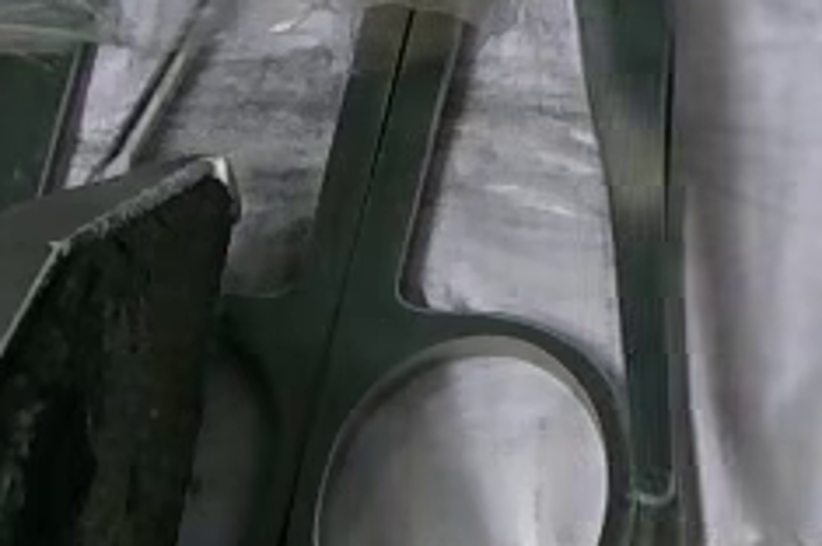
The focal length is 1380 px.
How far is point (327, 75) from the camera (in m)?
0.108
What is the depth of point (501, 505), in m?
0.088
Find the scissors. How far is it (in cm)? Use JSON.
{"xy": [330, 341], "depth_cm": 9.4}
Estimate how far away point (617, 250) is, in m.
0.098
